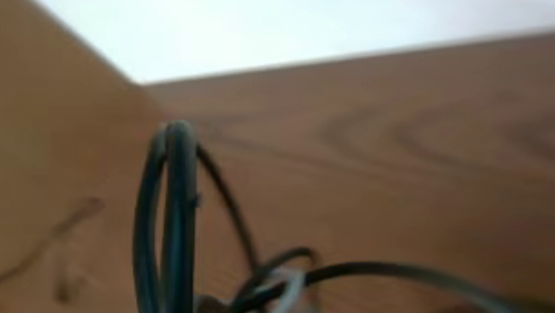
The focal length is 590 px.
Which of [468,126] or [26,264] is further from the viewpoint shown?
[26,264]

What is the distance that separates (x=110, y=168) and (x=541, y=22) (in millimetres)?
636

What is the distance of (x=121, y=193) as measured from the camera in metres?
0.863

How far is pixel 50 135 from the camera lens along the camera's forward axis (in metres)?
0.955

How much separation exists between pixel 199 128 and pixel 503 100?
41.4cm

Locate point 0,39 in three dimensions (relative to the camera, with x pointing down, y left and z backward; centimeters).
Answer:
(-19.2, 44.2, -89.3)

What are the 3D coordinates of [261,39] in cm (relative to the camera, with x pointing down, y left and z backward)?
(-14.6, 2.3, -75.1)

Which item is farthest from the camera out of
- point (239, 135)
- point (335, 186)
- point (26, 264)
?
point (26, 264)

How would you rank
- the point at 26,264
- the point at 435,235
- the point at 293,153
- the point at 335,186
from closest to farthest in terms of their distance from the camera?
the point at 435,235, the point at 335,186, the point at 293,153, the point at 26,264

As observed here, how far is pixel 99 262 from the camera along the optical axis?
2.583 ft

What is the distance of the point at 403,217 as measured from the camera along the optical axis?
0.526 metres

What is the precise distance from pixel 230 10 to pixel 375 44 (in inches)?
7.03

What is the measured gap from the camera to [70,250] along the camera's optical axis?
86.2 cm

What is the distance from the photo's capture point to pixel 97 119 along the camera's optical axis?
1015mm

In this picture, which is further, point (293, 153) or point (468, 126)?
point (293, 153)

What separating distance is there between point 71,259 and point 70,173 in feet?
0.643

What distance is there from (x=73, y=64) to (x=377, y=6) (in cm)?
57.9

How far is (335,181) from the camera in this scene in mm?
600

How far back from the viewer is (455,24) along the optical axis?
1.928ft

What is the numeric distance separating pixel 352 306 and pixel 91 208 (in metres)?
0.530

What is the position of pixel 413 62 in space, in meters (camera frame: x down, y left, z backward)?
(-0.093, -0.131, -0.631)

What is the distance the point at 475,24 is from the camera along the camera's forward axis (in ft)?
1.893

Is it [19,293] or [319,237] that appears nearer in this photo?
[319,237]
